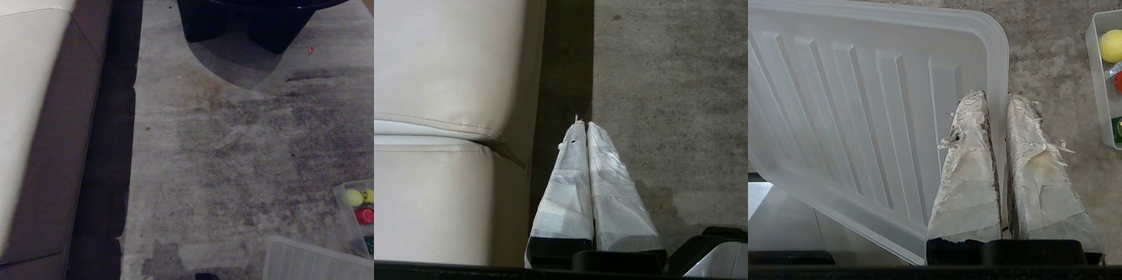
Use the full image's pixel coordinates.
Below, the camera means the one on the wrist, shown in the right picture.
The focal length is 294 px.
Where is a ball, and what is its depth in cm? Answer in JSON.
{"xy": [1116, 45], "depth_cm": 57.2}
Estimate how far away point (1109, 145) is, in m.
0.578
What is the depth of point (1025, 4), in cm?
65.8
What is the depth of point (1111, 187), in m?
0.610
